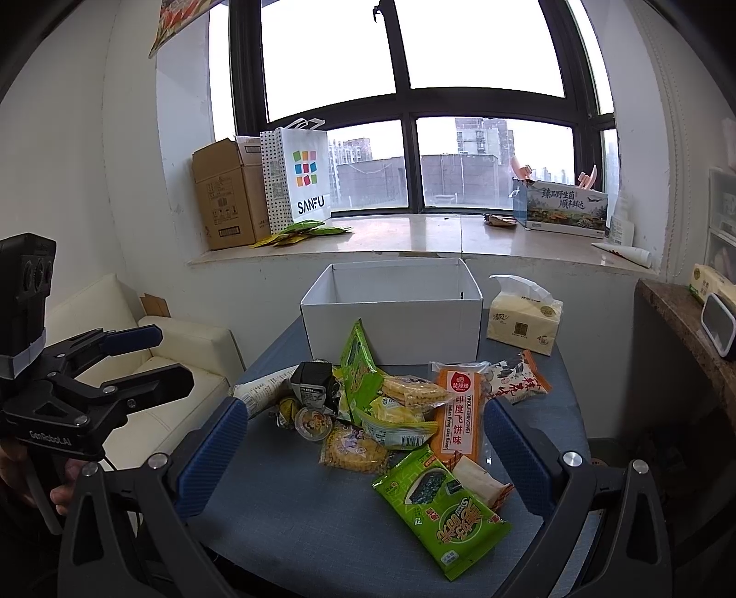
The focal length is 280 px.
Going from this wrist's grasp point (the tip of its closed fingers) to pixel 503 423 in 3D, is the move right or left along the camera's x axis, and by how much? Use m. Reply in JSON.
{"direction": "right", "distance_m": 0.051}

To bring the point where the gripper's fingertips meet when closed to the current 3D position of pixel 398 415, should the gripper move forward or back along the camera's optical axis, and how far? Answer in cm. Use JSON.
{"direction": "forward", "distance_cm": 16.2}

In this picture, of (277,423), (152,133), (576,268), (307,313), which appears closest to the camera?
(277,423)

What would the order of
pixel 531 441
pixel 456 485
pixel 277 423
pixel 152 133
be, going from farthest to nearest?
pixel 152 133
pixel 277 423
pixel 456 485
pixel 531 441

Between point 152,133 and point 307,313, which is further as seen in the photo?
point 152,133

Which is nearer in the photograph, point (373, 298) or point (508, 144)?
point (373, 298)

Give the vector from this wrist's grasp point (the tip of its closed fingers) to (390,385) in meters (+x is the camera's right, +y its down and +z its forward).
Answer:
(0.029, 0.037, 0.174)

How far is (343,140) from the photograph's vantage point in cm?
103.3

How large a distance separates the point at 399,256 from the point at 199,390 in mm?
798

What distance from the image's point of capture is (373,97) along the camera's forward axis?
88.1 centimetres

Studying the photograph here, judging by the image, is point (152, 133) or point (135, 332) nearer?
point (135, 332)

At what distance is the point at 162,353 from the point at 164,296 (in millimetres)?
268

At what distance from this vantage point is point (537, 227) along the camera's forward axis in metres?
0.73

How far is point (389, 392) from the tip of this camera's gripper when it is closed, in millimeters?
185

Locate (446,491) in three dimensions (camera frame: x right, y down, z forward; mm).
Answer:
(84, 174, 236)

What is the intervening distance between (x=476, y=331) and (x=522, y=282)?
0.406 ft

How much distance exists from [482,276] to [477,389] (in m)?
0.33

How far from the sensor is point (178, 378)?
0.403 feet

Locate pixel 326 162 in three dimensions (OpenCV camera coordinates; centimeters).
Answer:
(-15.4, -65.8, 106.1)

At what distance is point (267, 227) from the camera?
3.072ft

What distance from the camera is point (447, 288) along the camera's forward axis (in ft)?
1.96

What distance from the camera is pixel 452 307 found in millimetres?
405

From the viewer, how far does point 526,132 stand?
0.78 metres

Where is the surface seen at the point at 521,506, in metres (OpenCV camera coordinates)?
(0.172, 0.204, 0.221)

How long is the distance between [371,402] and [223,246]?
88.2 centimetres

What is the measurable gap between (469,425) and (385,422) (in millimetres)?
108

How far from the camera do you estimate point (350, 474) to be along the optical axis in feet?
0.98
